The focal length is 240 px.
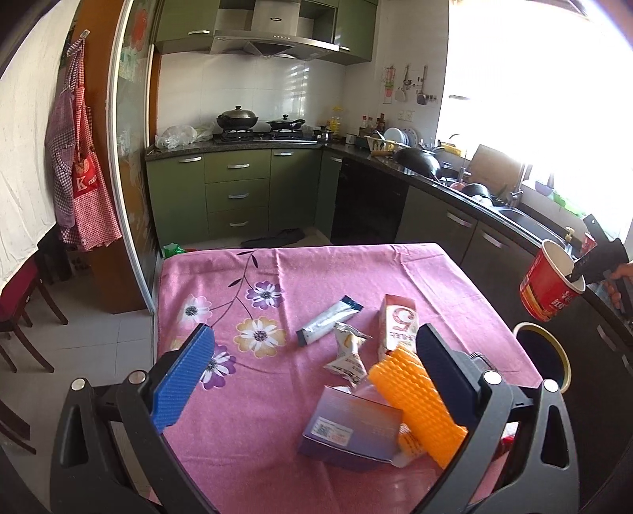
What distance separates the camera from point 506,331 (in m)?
0.354

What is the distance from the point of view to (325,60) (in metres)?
1.711

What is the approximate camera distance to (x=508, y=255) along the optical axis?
0.671 m

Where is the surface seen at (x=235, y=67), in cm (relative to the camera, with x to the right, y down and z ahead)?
(-64.5, -157.7, 145.7)

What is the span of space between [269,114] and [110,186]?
1506mm

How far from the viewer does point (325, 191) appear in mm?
1776

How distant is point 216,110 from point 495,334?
2.167 metres

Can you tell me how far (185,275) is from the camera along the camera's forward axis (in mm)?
398

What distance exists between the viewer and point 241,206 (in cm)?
166.2

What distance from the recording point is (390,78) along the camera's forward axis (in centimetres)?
152.3

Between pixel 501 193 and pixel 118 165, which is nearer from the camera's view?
pixel 118 165

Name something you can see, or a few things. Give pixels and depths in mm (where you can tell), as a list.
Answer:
- red chair (19, 297)
- cup (552, 286)
- sink (514, 218)
- pink flowered table (316, 272): 454 mm
- silver sachet (326, 318): 331 mm
- snack wrapper (348, 356): 266 mm

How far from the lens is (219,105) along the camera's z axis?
1589 mm

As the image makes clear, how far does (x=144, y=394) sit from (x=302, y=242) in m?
1.812

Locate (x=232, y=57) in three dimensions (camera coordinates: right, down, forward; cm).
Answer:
(-67.3, -165.5, 139.2)

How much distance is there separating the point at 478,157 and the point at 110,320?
2396mm

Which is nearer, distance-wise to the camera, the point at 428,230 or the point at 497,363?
the point at 497,363
